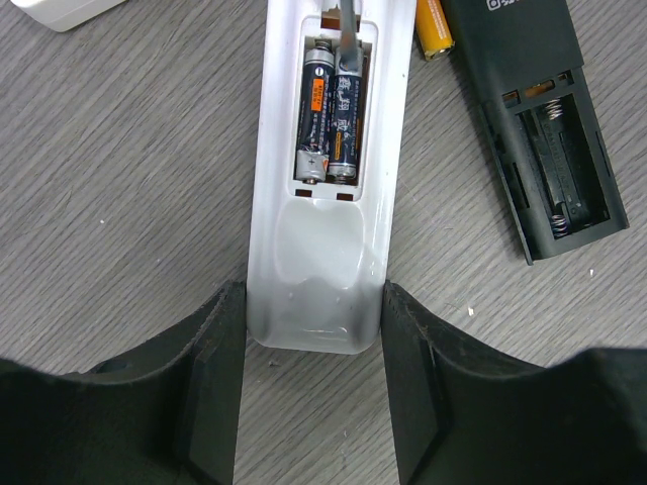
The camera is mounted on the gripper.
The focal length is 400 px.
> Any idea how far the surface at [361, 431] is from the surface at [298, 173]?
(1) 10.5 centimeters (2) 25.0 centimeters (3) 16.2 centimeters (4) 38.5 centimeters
(1)
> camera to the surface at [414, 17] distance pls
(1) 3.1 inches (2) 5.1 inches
(2)
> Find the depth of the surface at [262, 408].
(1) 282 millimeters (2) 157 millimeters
(2)
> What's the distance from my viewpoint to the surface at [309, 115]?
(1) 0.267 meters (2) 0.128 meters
(2)
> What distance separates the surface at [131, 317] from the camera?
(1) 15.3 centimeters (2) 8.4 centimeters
(1)
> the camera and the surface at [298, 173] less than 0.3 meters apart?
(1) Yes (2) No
(1)
